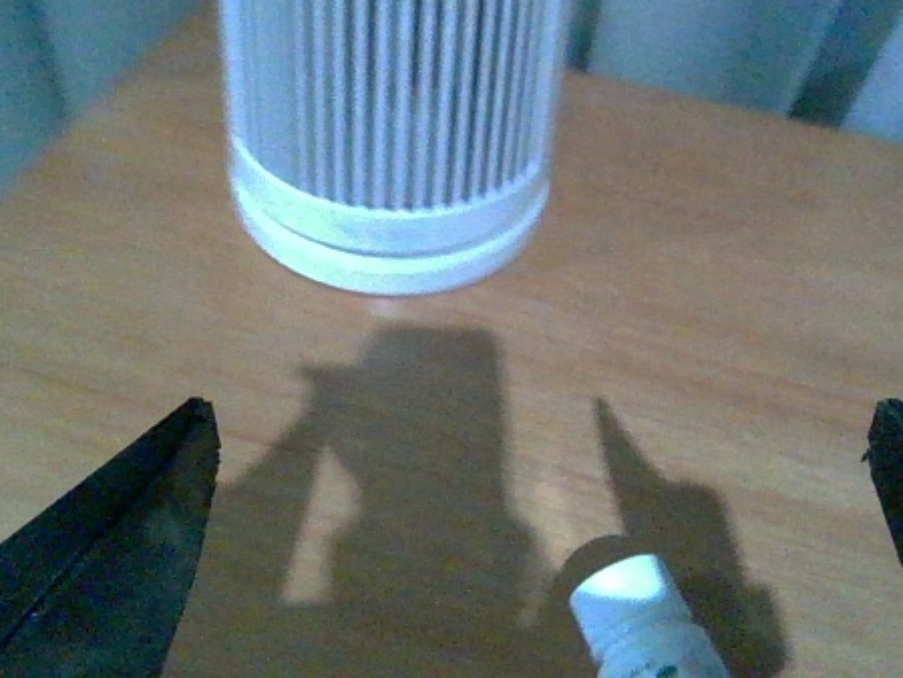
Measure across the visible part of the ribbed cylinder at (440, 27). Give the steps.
True size ≈ 10.3 cm
Edges: (224, 27), (566, 27)
Size in the image = 566 - 224 = 342 px
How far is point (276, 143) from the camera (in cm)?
25.0
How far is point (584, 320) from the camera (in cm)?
26.8
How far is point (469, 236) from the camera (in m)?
0.27
